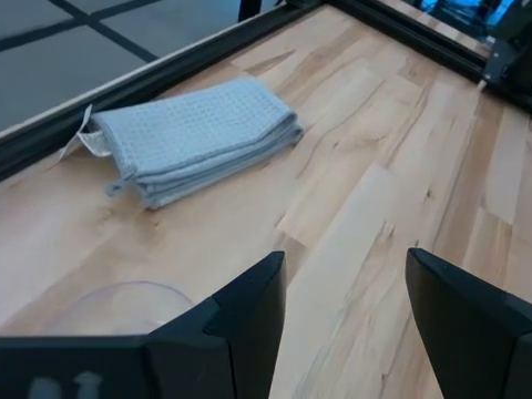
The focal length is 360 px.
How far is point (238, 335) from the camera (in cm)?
6.2
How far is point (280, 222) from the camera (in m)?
0.33
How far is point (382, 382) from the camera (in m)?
0.26
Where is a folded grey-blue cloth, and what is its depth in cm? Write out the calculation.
Location: (190, 135)
Edges: (116, 163), (297, 119)
Apparent size = sqrt((297 - 116)**2 + (163 - 119)**2) = 186 px
Actual size ~ 17.0 cm
Distance from the camera = focal length * actual size / apparent size = 360 * 17.0 / 186 = 32.9 cm
